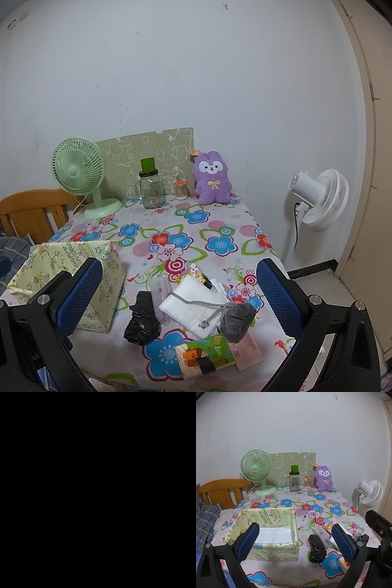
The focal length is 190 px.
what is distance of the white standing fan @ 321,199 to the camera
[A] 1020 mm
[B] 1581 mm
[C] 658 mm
C

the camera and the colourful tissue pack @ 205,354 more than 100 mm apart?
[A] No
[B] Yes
B

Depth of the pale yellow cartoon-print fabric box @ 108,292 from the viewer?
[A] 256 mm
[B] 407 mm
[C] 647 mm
A

